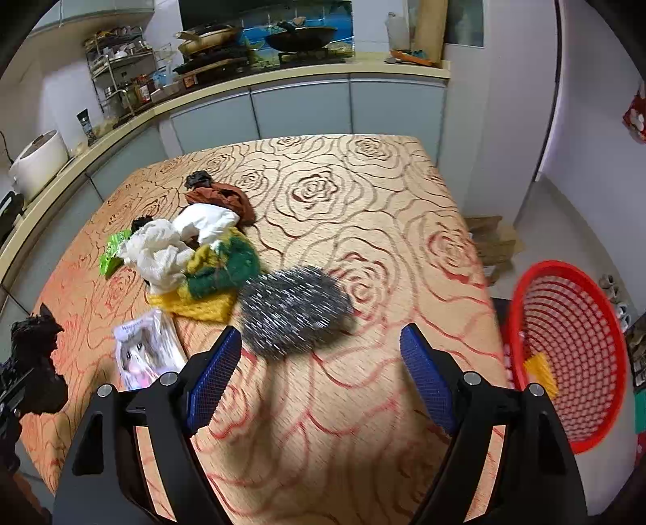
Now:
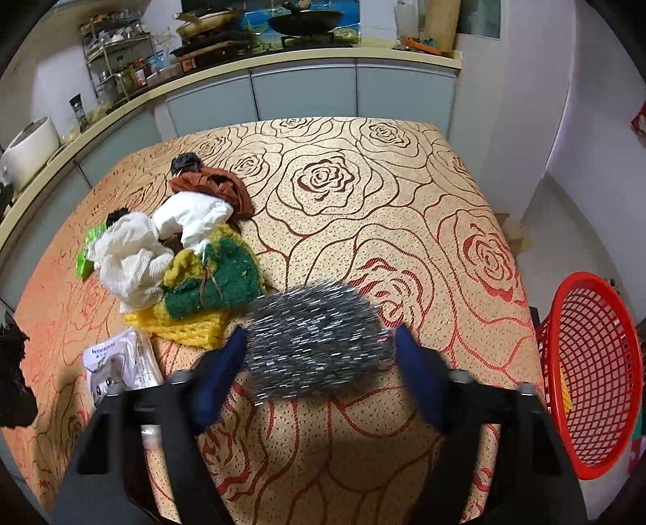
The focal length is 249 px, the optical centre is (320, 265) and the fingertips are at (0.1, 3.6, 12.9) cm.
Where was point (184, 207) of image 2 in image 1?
[200, 215]
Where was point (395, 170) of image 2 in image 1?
[374, 180]
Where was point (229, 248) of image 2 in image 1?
[238, 245]
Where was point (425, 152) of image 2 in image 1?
[403, 163]
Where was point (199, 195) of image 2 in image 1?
[211, 206]
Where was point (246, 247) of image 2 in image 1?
[250, 243]
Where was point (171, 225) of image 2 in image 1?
[190, 229]
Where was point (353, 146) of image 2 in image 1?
[339, 161]
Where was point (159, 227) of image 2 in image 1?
[179, 231]
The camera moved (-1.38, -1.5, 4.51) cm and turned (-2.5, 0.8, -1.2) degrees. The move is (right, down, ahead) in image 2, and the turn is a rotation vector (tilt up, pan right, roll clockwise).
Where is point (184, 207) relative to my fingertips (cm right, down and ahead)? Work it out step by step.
Same point in image 1: (200, 215)
Lens distortion: too large to triangulate
Estimated depth ≈ 15.4 cm
Right of the camera ≈ -9.7 cm
Down from the camera ≈ -4.1 cm
From the fingertips = (right, down, depth) - fingertips = (-9.7, -4.1, 15.4) - (0.1, 3.6, 12.9) = (-9.8, -7.7, 2.5) cm
Between the fingers? no
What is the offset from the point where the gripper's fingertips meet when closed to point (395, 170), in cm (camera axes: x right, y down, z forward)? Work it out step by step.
Same point in image 1: (374, 180)
Lens distortion: too large to triangulate
Estimated depth ≈ 23.5 cm
Right of the camera ≈ 7.7 cm
Down from the camera ≈ -9.8 cm
From the fingertips = (right, down, depth) - fingertips = (7.7, -9.8, 23.5) - (0.1, 3.6, 12.9) = (7.6, -13.4, 10.6) cm
Between the fingers? no
